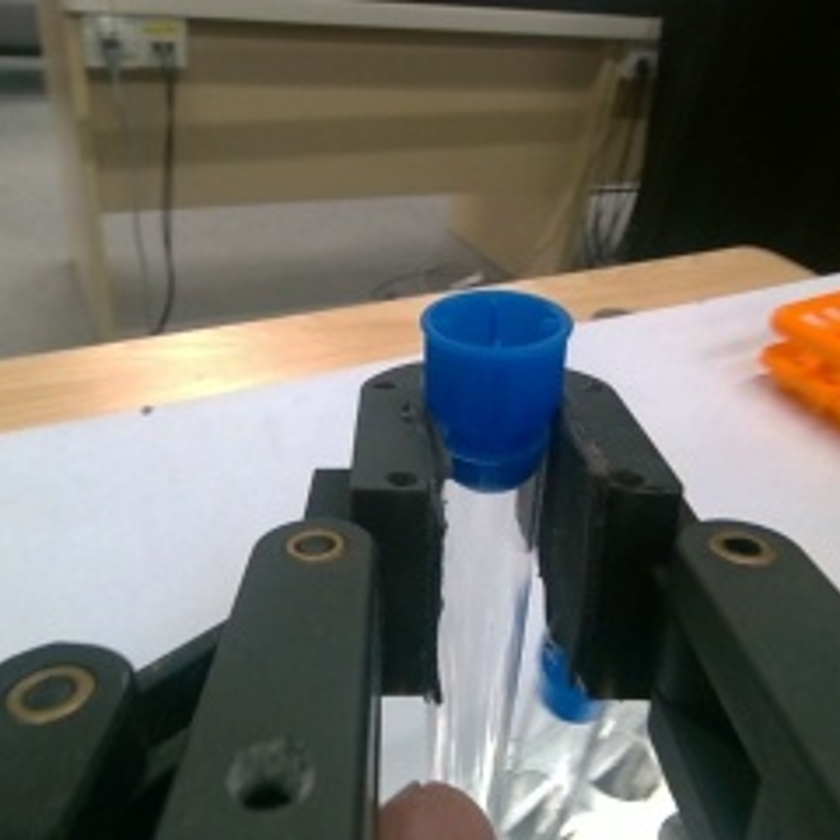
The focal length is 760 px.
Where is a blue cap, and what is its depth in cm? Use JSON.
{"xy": [502, 358], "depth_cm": 9.1}
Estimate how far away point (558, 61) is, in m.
1.66
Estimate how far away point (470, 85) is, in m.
1.62
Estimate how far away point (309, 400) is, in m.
0.40
